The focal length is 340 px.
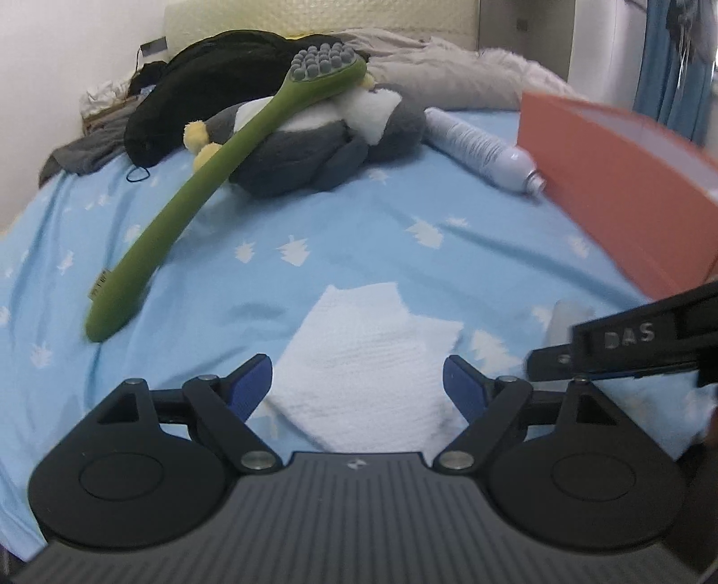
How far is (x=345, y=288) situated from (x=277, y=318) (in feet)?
0.192

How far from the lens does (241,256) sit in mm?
298

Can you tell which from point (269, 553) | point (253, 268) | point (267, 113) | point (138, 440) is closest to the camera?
point (269, 553)

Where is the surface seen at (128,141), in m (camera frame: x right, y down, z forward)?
(-0.452, -0.273, 0.503)

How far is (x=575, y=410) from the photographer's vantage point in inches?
2.77

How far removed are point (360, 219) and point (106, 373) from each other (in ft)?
0.890

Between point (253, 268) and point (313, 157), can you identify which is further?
point (313, 157)

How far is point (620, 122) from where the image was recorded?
0.407 m

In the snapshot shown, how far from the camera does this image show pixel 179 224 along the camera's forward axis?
265 millimetres

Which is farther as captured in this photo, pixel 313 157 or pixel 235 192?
pixel 235 192

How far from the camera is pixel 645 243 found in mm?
229

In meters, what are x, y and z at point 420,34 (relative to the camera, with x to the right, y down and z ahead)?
(0.360, -1.442, 1.564)

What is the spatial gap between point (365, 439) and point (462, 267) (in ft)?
0.543

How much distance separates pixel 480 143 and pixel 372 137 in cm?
14.1

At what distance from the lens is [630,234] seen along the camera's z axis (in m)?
0.249

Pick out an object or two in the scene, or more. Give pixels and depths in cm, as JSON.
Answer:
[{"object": "bed", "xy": [367, 234], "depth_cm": 31.5}]

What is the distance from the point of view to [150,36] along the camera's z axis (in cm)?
132.2

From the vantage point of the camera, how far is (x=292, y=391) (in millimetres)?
194
